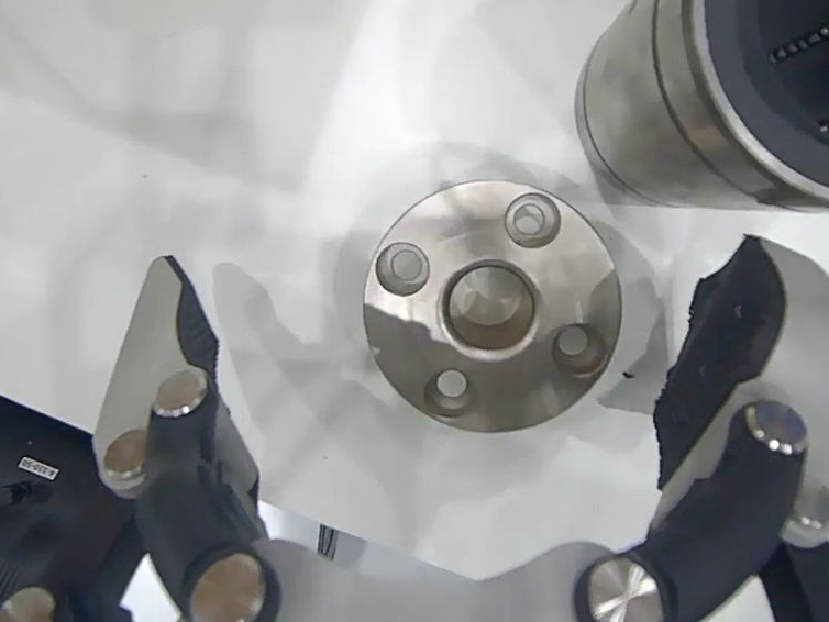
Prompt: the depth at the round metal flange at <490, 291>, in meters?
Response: approx. 0.119 m

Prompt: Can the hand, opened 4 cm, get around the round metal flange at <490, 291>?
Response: no

